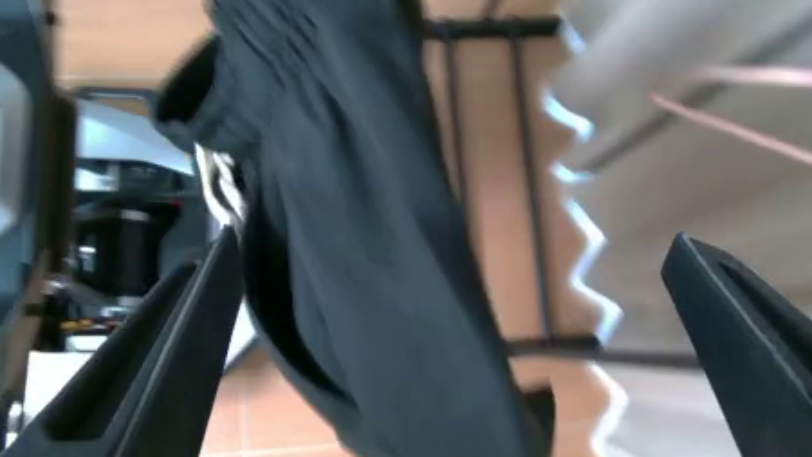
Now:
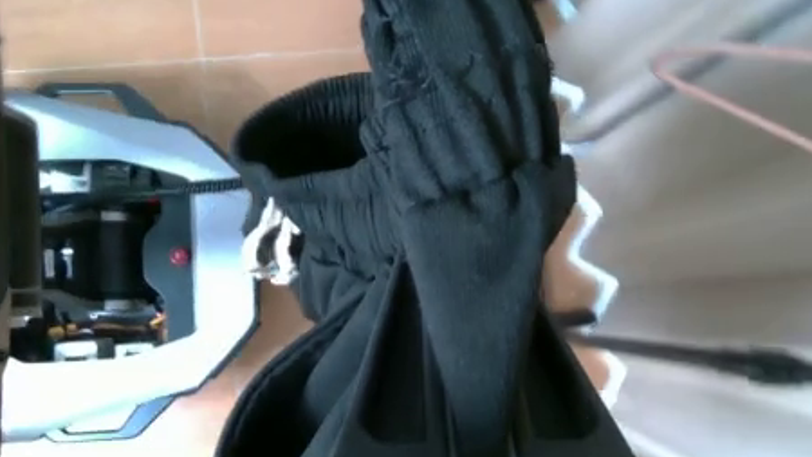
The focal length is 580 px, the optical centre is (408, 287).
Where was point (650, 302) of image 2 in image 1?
[650, 321]
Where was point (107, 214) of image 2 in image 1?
[128, 212]
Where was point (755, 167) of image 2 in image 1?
[752, 189]
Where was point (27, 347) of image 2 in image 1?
[43, 339]
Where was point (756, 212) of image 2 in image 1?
[753, 230]
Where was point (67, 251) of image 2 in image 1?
[87, 249]
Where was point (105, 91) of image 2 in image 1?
[136, 96]
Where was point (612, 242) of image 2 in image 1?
[615, 268]
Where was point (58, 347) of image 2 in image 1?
[71, 340]
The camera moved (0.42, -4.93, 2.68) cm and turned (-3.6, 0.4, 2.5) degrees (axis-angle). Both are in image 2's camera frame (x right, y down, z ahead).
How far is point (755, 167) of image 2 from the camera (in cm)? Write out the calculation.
Match in image 1: (752, 189)
Lens distortion: small
Without the rotation = (752, 189) rotated by (3.6, -0.4, -2.5) degrees = (746, 136)
Shift in y = 136 - 167 = -31 px
Pixels from centre = 136 - 287 = -151 px
Depth = (focal length * move down - pixels from centre * move ahead) / shift = (580 * (-4.93) - (-151) * 2.68) / (-31) = (-2859.4 - (-404.68)) / (-31) = -2454.72 / (-31) = 79.2 cm
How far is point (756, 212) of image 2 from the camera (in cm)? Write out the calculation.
Match in image 1: (753, 230)
Lens distortion: small
Without the rotation = (753, 230) rotated by (3.6, -0.4, -2.5) degrees = (747, 178)
Shift in y = 178 - 212 = -34 px
Pixels from centre = 178 - 287 = -109 px
Depth = (focal length * move down - pixels from centre * move ahead) / shift = (580 * (-4.93) - (-109) * 2.68) / (-34) = (-2859.4 - (-292.12)) / (-34) = -2567.28 / (-34) = 75.5 cm
